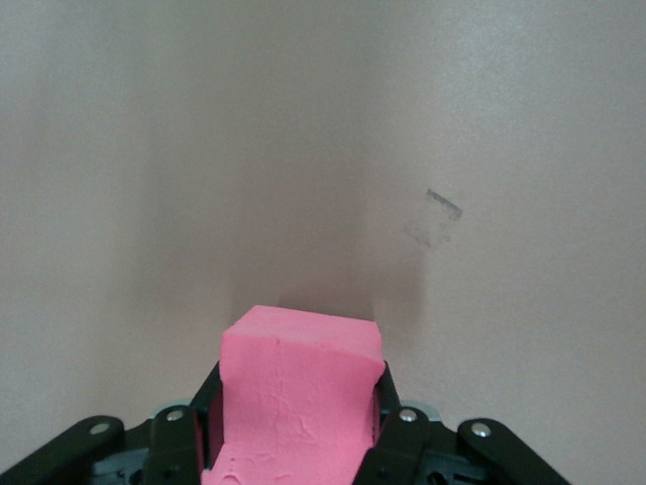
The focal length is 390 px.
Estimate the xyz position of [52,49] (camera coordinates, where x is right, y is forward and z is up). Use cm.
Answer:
(-15.5, 22.0, 11.2)

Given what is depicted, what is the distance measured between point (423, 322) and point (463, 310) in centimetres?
2.0

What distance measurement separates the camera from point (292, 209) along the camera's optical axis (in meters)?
0.199

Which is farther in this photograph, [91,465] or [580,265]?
[580,265]

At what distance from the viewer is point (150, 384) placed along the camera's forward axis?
0.204 m

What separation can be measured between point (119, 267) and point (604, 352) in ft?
0.798

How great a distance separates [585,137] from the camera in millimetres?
183

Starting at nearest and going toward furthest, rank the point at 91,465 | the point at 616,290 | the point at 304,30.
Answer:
the point at 91,465 → the point at 616,290 → the point at 304,30

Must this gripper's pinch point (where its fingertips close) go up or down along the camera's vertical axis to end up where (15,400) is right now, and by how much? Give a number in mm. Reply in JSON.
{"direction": "down", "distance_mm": 22}

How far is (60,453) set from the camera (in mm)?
98

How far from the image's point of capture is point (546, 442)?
0.179 metres

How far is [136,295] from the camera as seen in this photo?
0.679ft

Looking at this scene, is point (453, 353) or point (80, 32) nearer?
point (453, 353)

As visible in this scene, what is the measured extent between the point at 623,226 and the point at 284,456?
0.586 feet

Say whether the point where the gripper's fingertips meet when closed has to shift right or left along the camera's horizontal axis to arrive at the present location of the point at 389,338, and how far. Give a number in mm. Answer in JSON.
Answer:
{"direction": "right", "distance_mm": 41}

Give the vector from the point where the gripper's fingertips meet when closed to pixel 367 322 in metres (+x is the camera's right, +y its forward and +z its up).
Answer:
(0.029, 0.010, 0.028)

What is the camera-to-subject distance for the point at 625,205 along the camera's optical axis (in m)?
0.180

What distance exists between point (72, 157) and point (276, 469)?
0.194 m

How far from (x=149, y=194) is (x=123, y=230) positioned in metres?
0.024

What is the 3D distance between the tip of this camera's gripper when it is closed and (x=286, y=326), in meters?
0.036

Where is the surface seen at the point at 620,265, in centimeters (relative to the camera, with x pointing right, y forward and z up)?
(13.6, 17.9, -0.8)

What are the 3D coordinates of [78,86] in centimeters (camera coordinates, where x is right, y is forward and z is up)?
(-13.9, 21.7, 9.0)

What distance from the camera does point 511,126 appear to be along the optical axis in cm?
18.8

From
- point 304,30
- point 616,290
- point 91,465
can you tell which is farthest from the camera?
point 304,30

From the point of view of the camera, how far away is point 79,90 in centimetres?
21.7

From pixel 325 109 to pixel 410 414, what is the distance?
148 millimetres

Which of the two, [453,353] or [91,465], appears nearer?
[91,465]
